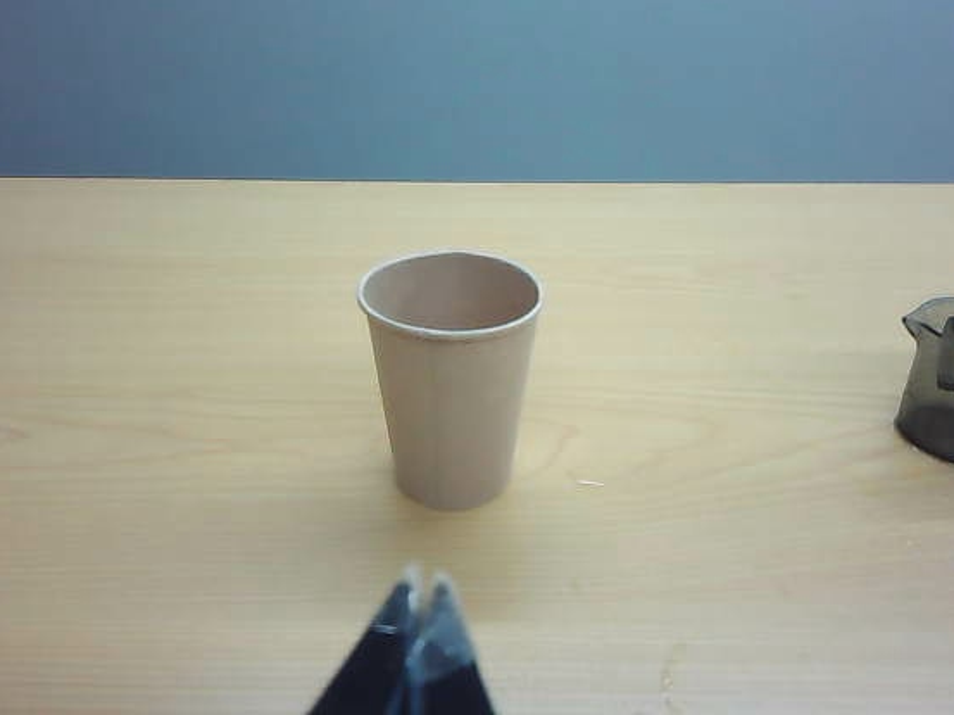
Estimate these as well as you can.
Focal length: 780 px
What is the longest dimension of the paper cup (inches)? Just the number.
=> 4
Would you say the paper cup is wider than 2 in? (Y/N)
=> Y
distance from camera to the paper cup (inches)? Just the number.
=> 12
